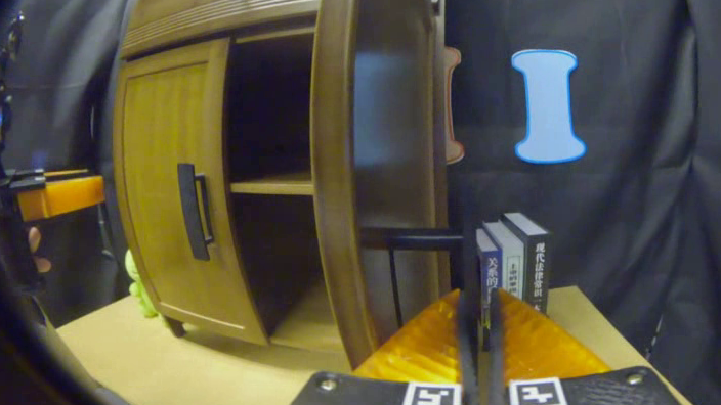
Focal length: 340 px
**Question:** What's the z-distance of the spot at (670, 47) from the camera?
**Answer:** 437 millimetres

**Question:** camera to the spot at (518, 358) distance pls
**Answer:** 79 millimetres

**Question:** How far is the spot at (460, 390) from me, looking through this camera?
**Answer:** 69 millimetres

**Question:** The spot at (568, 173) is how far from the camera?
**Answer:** 592 millimetres

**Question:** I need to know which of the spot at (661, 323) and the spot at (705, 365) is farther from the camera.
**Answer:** the spot at (661, 323)

